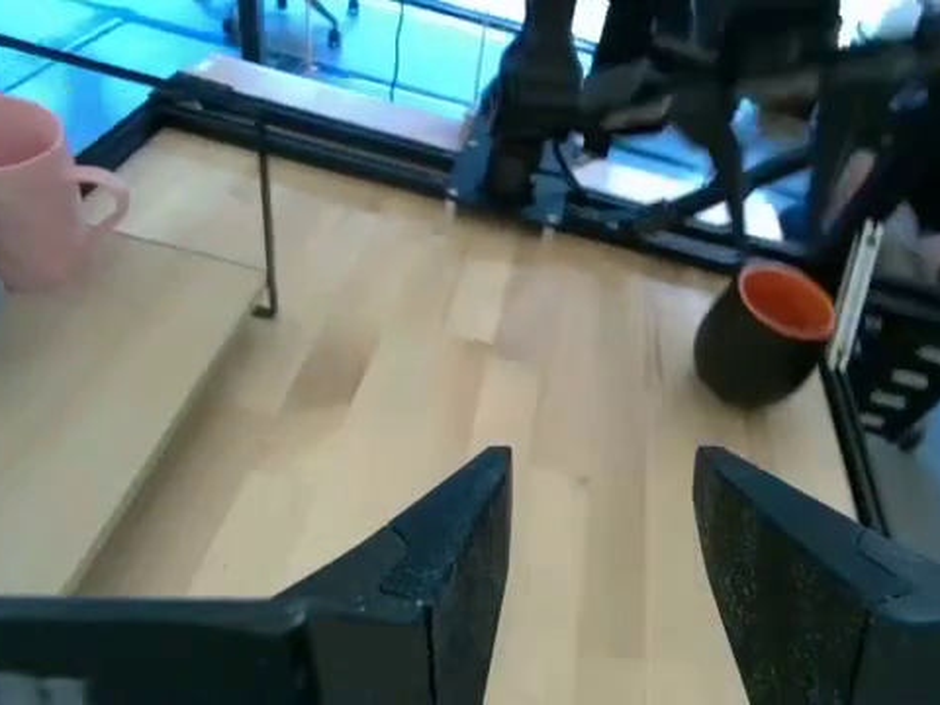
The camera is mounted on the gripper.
(1) Suppose you stand behind the camera facing the same way. Which shoulder, right or left, is the red mug at x=766, y=333 farther from?
Solution: left
(2) To slide the red mug at x=766, y=333 toward the pink mug at x=6, y=181, which way should I push it, left or right, from the camera's view?
Solution: left
